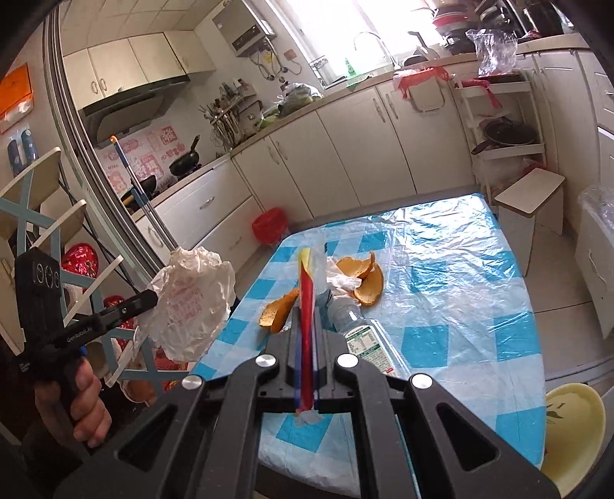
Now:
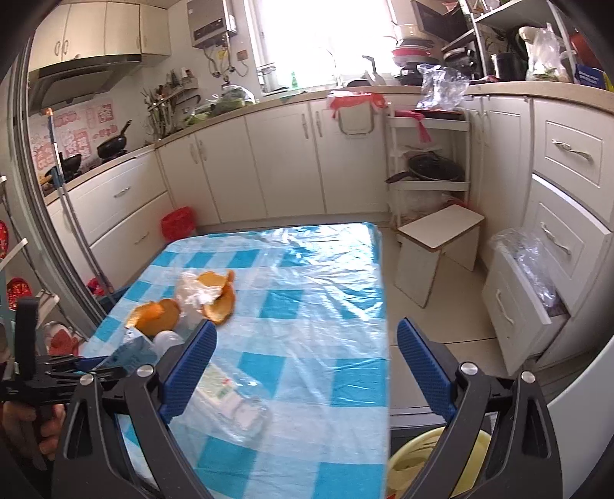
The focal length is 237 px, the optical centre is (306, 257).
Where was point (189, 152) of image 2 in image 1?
[268, 155]
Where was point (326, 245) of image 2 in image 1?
[450, 219]
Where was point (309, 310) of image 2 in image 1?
[456, 278]
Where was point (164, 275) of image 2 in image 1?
[287, 269]
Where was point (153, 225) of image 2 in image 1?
[244, 230]
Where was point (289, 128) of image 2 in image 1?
[364, 114]
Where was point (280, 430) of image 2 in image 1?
[459, 393]
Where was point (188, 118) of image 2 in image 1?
[258, 123]
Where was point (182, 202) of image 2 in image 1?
[269, 204]
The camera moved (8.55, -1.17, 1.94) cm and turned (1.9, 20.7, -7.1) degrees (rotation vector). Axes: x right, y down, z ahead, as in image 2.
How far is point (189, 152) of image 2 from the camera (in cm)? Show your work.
In image 1: (268, 155)
Lens distortion: too large to triangulate
Depth by eye ~ 129.4 cm
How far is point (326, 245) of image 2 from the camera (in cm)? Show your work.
In image 1: (450, 219)
Lens distortion: too large to triangulate
Depth by eye ~ 42.5 cm
